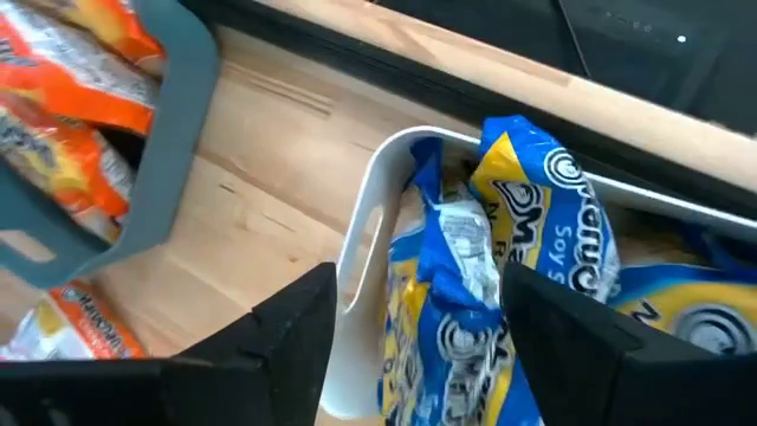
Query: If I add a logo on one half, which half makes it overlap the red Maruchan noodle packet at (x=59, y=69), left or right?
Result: Left
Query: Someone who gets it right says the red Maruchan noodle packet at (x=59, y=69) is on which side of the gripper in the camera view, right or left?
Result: Left
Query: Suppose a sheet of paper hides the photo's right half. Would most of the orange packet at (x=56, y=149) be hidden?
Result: No
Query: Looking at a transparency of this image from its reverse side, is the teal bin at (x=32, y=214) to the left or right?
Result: Right
